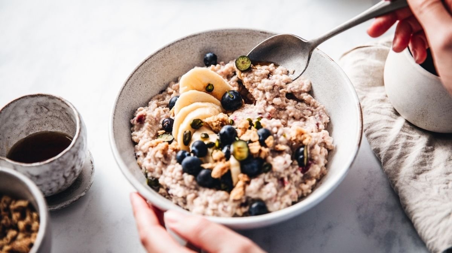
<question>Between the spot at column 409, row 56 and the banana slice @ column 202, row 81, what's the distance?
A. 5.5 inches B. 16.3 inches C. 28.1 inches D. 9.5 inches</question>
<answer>A. 5.5 inches</answer>
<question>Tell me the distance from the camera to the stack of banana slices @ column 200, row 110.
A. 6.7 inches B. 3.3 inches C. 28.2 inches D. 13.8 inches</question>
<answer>D. 13.8 inches</answer>
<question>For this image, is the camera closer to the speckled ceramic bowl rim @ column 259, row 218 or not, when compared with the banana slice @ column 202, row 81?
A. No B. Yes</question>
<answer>B. Yes</answer>
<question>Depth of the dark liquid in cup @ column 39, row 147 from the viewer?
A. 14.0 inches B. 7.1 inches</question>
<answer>A. 14.0 inches</answer>
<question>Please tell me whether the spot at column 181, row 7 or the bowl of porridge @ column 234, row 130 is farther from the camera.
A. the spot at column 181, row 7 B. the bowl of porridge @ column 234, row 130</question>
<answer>A. the spot at column 181, row 7</answer>
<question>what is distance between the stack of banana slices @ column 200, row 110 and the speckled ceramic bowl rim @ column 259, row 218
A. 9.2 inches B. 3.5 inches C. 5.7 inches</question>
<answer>B. 3.5 inches</answer>
